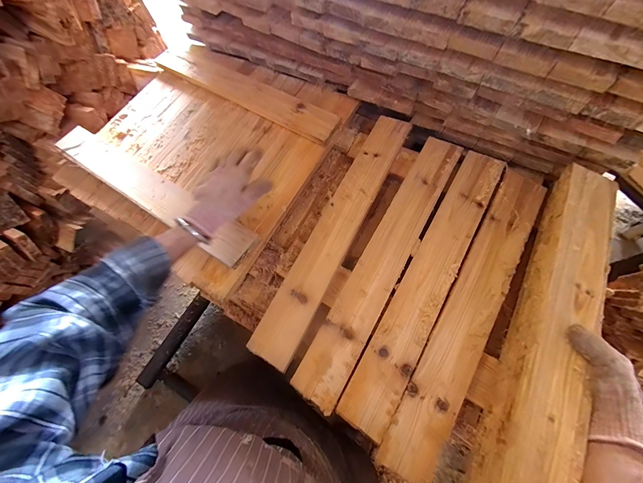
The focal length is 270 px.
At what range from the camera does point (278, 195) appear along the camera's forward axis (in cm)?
52.9

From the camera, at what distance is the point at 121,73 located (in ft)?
2.35

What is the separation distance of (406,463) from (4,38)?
1.07 meters

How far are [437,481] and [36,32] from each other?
5.698ft

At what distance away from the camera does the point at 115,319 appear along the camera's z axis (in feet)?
1.07

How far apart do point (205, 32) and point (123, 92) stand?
281 millimetres

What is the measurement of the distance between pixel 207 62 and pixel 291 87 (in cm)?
21.8

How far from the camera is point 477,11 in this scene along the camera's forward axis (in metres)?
0.37

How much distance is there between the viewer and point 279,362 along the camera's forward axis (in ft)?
1.35

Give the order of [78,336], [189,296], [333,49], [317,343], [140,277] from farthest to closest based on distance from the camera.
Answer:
1. [189,296]
2. [333,49]
3. [317,343]
4. [140,277]
5. [78,336]

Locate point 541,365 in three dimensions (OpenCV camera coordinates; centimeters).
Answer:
(27.0, 15.3, 33.6)

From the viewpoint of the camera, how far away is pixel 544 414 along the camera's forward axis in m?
0.32

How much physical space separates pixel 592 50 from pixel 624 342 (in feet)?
2.04

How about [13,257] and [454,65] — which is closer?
[454,65]

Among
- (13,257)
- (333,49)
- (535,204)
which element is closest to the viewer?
(535,204)

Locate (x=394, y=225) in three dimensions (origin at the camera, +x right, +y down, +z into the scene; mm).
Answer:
(131, -29, 492)

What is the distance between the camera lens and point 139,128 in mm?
626

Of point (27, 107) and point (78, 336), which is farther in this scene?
point (27, 107)

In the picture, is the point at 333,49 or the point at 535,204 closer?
the point at 535,204

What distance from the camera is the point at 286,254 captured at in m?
0.50

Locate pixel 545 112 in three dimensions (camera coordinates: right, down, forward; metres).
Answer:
(0.372, -0.214, 0.451)

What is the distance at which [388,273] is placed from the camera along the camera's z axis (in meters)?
0.46

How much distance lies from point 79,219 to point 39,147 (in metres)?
0.20
